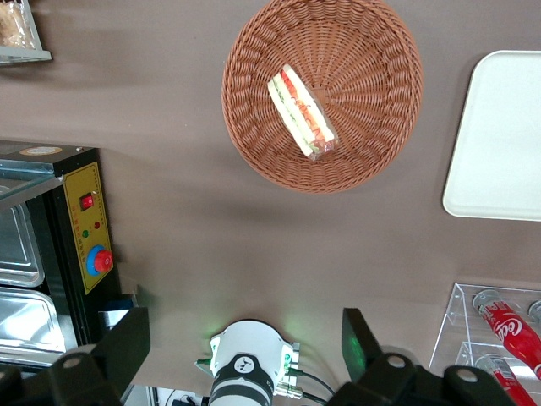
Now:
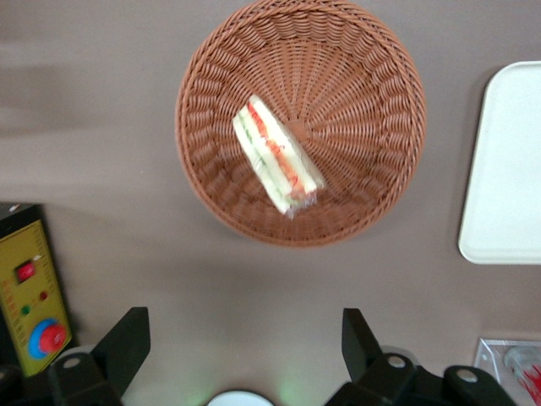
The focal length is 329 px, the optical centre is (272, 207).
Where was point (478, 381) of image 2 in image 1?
on the gripper
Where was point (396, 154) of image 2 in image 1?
[397, 119]
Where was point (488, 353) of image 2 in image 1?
[460, 293]
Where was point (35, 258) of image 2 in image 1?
[92, 192]
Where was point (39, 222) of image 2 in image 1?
[96, 163]
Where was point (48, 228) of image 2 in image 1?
[102, 170]
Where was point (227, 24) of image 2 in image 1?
[272, 4]
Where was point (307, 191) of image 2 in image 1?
[326, 140]
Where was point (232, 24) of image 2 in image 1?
[275, 5]
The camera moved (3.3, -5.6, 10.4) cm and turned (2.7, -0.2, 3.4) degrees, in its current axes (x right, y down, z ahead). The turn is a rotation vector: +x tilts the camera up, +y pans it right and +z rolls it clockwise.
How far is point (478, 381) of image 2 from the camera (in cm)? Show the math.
In image 1: it moves with the camera, so can't triangulate
Depth ≈ 9.2 cm
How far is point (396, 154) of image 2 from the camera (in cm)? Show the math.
In image 1: (397, 119)
Lens distortion: small
Corrected for the turn = (397, 119) rotated by (-2.7, 0.2, -3.4) degrees = (392, 128)
Shift in y = 128 - 154 = -26 px
Pixels from centre = 128 - 207 = -79 px
Depth = (focal length × move down - pixels from centre × move ahead) / shift = (329 × (-5.6) - (-79) × 10.4) / (-26) = (-1842.4 - (-821.6)) / (-26) = -1020.8 / (-26) = 39.3 cm
